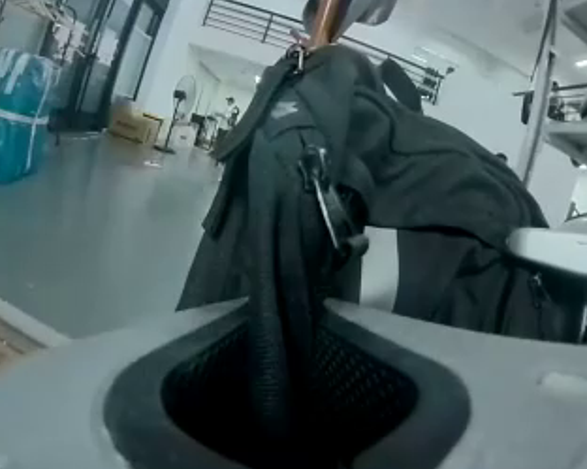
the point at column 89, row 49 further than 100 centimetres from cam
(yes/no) yes
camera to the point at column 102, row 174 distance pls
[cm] around 234.0 centimetres
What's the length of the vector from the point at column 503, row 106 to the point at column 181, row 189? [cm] around 562.9 centimetres
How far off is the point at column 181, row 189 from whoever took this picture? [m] around 2.893 metres
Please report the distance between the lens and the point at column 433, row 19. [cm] around 500.2 centimetres
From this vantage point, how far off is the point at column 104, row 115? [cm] around 376.6 centimetres
